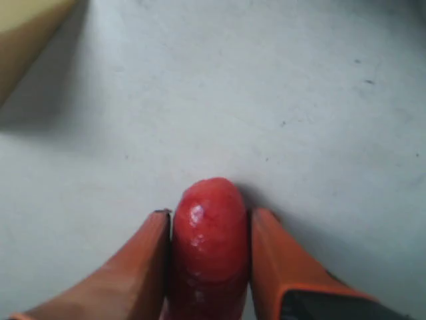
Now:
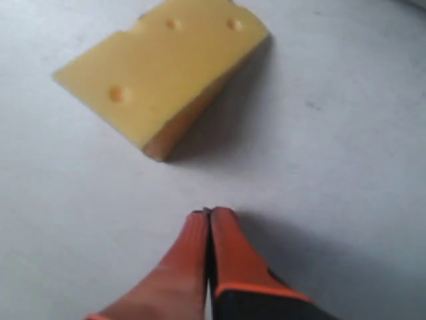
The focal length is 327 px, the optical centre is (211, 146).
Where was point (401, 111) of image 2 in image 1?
[228, 19]
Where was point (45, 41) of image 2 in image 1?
out of view
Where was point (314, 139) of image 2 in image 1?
[144, 39]
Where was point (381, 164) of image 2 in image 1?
[206, 73]
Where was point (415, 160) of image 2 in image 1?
[238, 72]
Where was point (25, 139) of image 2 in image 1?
out of view
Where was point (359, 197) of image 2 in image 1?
[183, 106]
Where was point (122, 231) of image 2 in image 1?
out of view
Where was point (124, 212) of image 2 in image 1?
out of view
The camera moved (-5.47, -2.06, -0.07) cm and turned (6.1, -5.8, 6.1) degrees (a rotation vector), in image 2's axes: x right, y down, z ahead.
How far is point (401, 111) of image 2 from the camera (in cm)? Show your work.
Match in image 1: (228, 19)
Lens distortion: small
Without the rotation = (228, 19) rotated by (-6.1, 5.8, -6.1) degrees = (249, 54)
Shift in x = 249 − 401 = -152 px
Pixels from centre = 249 − 211 = 38 px
Depth = (focal length × move right − pixels from centre × move ahead) ÷ shift = (327 × (-5.47) − 38 × (-0.07)) ÷ (-152) = (-1788.69 − (-2.66)) ÷ (-152) = -1786.03 ÷ (-152) = 11.8 cm
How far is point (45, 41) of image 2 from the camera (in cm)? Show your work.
Match in image 1: out of view, so can't triangulate
Depth ≈ 13.9 cm
